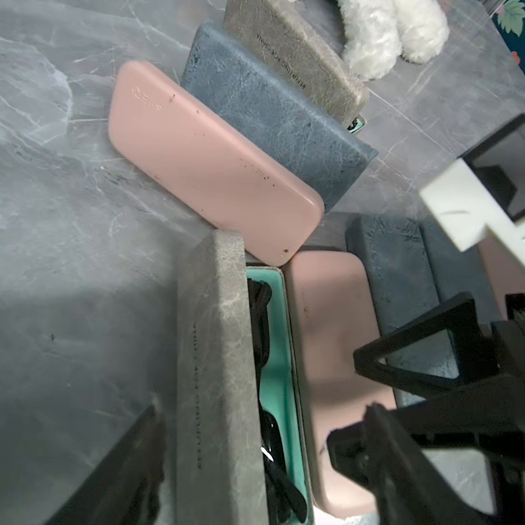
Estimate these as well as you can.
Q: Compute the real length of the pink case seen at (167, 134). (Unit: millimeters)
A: 163
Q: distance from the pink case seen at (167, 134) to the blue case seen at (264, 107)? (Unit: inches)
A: 3.0
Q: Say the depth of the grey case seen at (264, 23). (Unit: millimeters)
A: 293
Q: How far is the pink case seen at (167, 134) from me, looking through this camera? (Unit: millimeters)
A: 224
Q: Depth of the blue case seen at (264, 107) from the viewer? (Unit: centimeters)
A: 25.4
